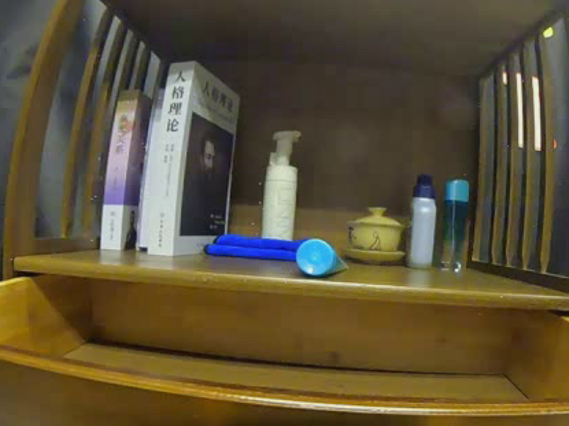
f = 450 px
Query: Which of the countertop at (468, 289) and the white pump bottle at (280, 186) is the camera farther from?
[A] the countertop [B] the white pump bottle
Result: [B]
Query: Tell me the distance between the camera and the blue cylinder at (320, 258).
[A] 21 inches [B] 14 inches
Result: [B]
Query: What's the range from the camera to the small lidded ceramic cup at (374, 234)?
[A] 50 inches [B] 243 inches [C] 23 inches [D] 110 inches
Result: [C]
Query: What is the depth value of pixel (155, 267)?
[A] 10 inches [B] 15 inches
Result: [B]
